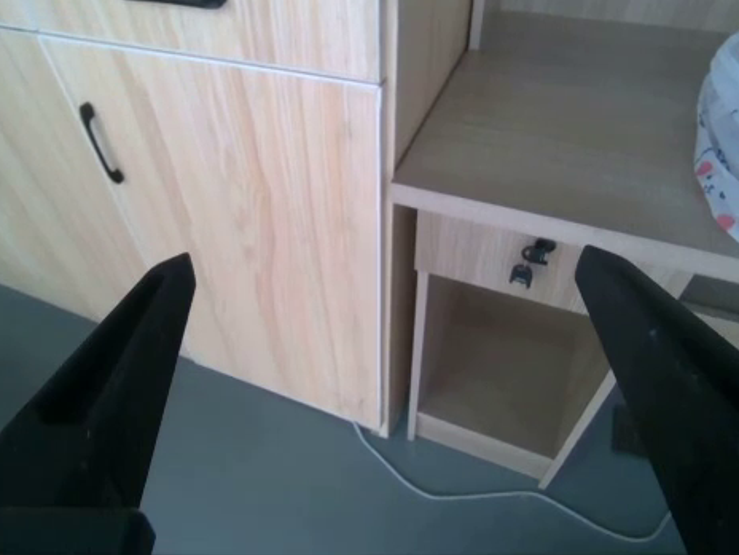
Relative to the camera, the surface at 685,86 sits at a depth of 67.5 centimetres.
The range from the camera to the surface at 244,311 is 87.4 centimetres.
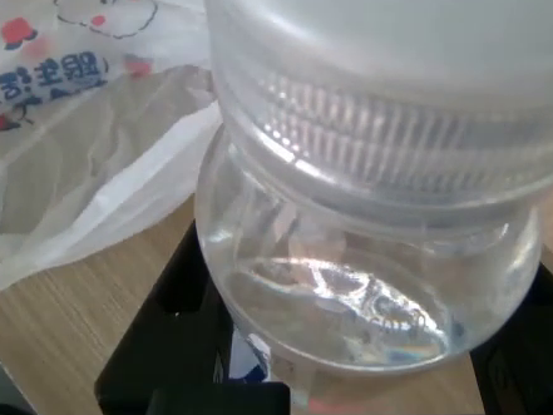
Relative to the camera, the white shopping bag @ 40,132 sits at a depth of 40.1 centimetres.
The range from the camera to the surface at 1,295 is 34.1 centimetres.
